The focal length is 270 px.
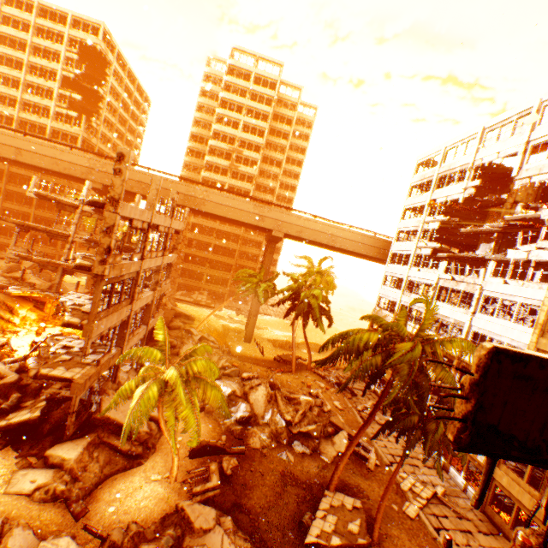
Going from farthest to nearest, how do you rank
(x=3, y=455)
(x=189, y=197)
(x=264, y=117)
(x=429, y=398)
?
1. (x=264, y=117)
2. (x=189, y=197)
3. (x=429, y=398)
4. (x=3, y=455)

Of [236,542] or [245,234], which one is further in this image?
[245,234]

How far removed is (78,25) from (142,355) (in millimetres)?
65712

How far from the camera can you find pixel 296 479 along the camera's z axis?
55.4ft

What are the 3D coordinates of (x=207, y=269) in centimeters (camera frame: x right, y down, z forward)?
(-1312, -93, 5416)

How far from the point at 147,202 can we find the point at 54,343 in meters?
10.3

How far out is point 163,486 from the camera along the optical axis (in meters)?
14.0

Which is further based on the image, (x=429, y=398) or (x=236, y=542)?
(x=429, y=398)

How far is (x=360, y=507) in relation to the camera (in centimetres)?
1534

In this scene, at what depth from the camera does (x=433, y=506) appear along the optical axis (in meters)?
17.7

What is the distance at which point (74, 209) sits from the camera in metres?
27.8

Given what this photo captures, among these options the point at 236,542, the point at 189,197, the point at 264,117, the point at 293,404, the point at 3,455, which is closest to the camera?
the point at 236,542

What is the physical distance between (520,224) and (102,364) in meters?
31.9

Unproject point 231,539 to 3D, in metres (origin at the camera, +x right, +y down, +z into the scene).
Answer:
(-1.89, 11.80, 12.20)

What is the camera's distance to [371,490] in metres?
17.7

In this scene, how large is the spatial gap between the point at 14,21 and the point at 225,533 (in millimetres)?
75673

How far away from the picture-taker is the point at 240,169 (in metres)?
52.9

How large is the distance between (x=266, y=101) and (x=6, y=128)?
41.5m

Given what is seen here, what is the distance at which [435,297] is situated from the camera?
27125 millimetres

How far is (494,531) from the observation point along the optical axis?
1708 centimetres

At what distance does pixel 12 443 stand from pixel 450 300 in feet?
276

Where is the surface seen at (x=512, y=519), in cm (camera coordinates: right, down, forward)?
(1448, 1490, 1664)

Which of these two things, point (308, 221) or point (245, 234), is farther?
point (245, 234)
